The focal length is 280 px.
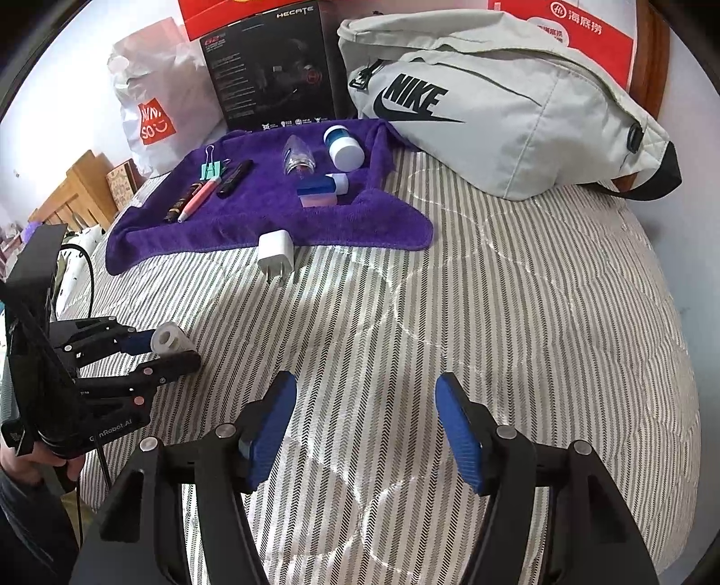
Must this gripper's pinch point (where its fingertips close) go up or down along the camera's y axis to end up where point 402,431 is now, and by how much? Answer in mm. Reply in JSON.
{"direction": "down", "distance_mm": 39}

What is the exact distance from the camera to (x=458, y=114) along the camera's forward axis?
0.706ft

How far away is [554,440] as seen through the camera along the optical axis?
135 mm

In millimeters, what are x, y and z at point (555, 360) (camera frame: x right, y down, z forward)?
(137, 39, 165)

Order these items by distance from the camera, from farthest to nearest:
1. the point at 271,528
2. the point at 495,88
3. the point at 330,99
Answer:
the point at 330,99, the point at 495,88, the point at 271,528

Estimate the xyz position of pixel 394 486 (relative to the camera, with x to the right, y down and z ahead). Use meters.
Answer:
(0.017, 0.105, 0.136)

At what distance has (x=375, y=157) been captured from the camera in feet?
0.836

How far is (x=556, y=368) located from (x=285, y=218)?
240mm

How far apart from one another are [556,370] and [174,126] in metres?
0.597

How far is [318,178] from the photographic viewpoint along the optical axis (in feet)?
0.762

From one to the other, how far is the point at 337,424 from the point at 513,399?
114mm

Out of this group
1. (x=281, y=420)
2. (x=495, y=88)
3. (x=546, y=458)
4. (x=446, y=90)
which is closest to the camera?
(x=546, y=458)

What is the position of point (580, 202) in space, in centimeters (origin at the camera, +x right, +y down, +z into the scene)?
(27.2, -13.2, 25.6)

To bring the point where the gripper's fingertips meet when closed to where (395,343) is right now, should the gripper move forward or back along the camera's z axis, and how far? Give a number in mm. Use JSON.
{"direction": "forward", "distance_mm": 56}

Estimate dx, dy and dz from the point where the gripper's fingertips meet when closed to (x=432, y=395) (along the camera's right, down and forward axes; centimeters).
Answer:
(4.0, 1.9, 3.4)

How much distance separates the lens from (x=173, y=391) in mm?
176

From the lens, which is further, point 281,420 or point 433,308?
point 433,308

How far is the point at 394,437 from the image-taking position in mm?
152

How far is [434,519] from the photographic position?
12.2 cm

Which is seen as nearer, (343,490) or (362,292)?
(343,490)

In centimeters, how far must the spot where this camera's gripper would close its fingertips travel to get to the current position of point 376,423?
4.5

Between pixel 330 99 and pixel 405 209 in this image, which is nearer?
pixel 405 209

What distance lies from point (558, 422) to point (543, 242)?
16.7 centimetres

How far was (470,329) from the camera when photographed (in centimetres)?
18.5

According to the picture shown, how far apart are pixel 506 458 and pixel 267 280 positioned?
0.214 metres

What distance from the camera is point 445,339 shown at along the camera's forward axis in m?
0.182

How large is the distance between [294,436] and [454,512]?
0.109 metres
